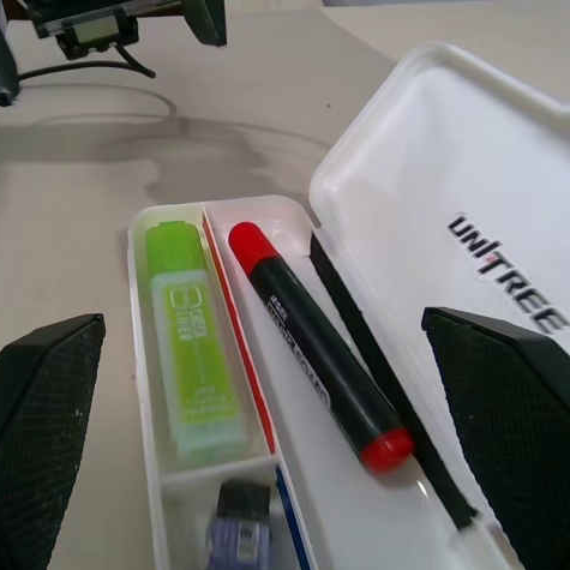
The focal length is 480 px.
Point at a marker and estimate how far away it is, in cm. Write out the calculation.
Position in the image: (319, 355)
Endpoints: (297, 357), (338, 332)
Size in the image = √((338 - 297)² + (357 - 332)²) = 48 px
Actual size ≈ 1.8 cm
Distance from the camera = focal length × actual size / size in the image = 480 × 1.8 / 48 = 18.0 cm
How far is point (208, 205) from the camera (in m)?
0.24
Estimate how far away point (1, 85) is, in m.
0.15
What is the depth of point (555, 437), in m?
0.06
